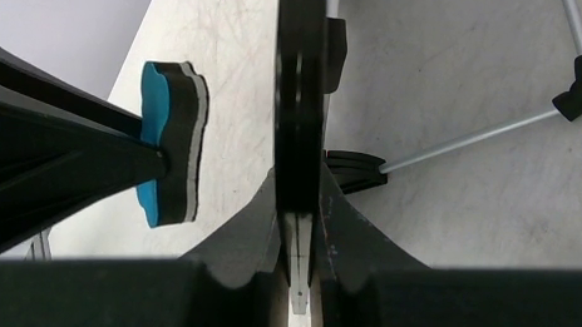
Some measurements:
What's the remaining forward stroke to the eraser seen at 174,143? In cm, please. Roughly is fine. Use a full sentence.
Depth-wise, along the approach, the eraser seen at 174,143 lies in front of the fingers by 4 cm.
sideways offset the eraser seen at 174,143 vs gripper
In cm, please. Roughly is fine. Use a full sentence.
With respect to the gripper tips, the lateral displacement of the eraser seen at 174,143 is 5 cm to the left.
